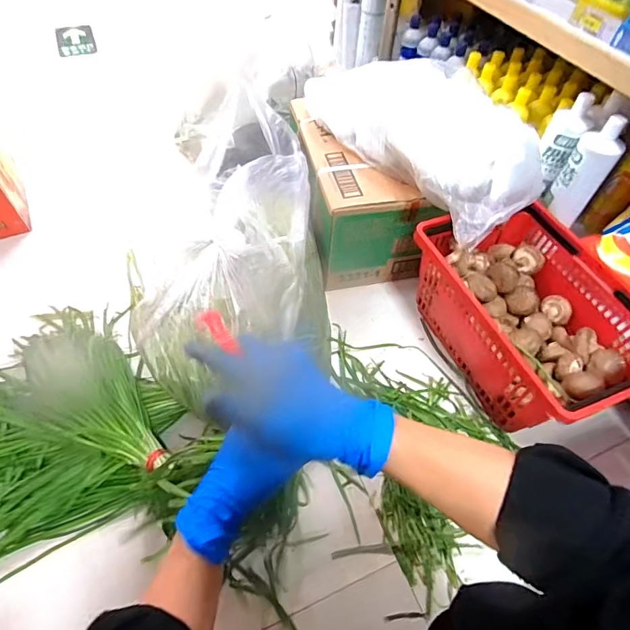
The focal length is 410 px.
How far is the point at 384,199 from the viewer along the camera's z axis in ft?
2.581

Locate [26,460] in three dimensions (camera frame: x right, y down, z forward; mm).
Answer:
(-481, 243, 679)

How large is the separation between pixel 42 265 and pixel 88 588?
2.340 feet

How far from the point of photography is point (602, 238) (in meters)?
0.792

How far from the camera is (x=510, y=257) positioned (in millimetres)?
879

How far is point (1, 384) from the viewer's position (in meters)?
0.782

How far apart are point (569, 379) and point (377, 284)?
433mm

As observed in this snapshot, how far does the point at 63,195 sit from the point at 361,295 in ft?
3.013

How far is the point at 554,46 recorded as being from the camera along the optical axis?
774mm

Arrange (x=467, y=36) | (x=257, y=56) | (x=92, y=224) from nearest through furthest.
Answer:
(x=467, y=36), (x=92, y=224), (x=257, y=56)

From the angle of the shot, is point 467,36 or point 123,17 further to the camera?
point 123,17

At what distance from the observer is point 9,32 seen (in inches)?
65.92

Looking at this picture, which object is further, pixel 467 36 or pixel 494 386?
pixel 467 36

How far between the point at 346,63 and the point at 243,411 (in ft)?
4.035

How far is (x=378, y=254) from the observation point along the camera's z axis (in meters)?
0.904

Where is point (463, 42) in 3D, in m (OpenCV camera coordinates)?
(0.345, -0.634, 0.948)

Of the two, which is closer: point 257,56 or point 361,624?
point 361,624

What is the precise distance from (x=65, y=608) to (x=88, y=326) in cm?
49.8

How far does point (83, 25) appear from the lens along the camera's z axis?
170.8cm

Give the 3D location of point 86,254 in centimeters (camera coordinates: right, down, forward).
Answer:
(-56.1, -14.8, 99.8)

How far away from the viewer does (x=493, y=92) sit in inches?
35.97

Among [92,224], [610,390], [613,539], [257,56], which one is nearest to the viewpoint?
[613,539]

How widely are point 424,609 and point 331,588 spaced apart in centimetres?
14.7
